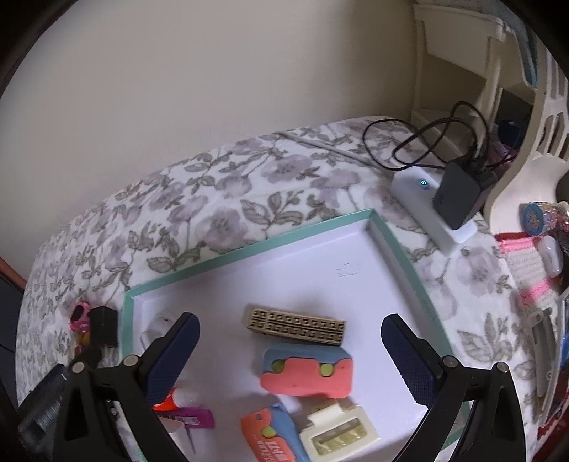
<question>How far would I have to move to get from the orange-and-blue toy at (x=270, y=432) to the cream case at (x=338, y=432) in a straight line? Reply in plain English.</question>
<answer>Approximately 50 millimetres.</answer>
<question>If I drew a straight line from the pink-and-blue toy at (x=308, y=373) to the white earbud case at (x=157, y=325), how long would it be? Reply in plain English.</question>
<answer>Approximately 158 millimetres.</answer>
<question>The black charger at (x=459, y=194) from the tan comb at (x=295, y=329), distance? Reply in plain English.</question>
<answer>It comes to 188 millimetres.</answer>
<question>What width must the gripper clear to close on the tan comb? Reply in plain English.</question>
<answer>That'd be about 21 millimetres.</answer>
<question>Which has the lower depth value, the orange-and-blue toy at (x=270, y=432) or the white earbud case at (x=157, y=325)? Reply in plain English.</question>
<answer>The orange-and-blue toy is nearer the lens.</answer>
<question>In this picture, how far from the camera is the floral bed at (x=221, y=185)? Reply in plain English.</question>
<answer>The camera is 308 millimetres from the floral bed.</answer>
